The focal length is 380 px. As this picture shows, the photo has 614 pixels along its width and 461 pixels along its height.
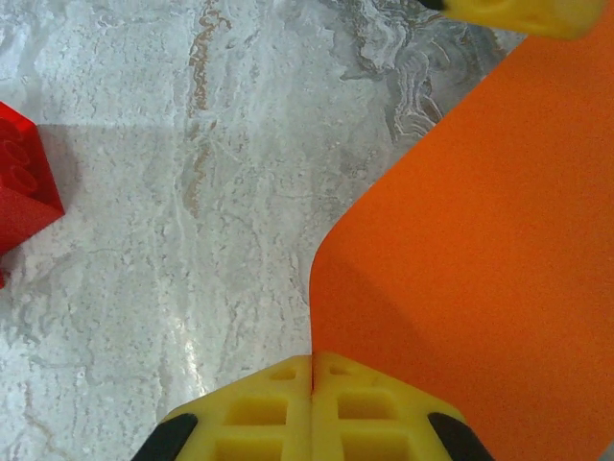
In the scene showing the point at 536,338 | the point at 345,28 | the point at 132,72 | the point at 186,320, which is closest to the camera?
the point at 536,338

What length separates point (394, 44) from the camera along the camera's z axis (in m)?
0.167

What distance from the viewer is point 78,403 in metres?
0.145

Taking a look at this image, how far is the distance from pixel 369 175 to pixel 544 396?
9.3 cm

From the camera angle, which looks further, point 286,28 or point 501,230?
point 286,28

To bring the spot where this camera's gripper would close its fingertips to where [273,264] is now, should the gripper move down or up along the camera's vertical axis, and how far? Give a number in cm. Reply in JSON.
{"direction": "up", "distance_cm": 2.2}

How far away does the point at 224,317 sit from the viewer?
144mm

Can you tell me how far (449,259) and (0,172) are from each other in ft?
0.590

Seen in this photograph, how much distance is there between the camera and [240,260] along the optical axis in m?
0.150

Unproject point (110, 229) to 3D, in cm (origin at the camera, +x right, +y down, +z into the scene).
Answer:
(-8.9, -0.1, 16.7)

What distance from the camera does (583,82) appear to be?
13.2 cm

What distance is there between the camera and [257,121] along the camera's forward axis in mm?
169

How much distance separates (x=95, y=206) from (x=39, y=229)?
29mm

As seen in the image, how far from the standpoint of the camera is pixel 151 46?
0.200m

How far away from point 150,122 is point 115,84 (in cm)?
3.7

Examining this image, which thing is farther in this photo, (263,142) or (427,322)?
(263,142)

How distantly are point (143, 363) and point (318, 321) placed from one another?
2.82 inches

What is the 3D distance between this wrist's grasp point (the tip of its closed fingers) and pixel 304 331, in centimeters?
4.3

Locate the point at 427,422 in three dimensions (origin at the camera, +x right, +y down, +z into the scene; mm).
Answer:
(19, 31, 60)

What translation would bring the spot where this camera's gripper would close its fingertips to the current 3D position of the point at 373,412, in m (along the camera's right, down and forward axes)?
(0.012, 0.000, -0.021)

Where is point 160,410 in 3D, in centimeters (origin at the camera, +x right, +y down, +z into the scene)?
(-5.5, 6.6, 13.7)

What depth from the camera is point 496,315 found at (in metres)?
0.117

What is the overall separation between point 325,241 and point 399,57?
0.297ft

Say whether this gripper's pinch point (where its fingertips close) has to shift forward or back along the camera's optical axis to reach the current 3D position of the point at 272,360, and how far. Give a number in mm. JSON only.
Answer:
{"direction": "forward", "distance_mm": 42}

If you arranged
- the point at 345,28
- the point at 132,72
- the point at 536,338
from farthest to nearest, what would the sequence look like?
1. the point at 132,72
2. the point at 345,28
3. the point at 536,338

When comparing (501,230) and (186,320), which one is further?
(186,320)

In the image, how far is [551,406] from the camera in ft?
0.352
